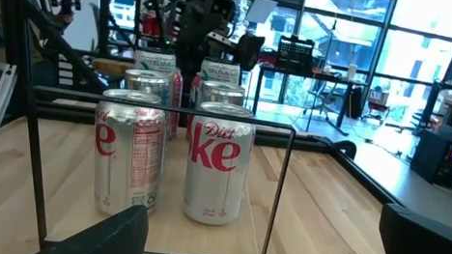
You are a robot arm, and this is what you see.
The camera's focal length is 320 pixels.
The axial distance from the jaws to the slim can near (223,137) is 20 centimeters.
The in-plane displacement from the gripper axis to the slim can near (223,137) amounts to 3 centimeters left and 2 centimeters down.
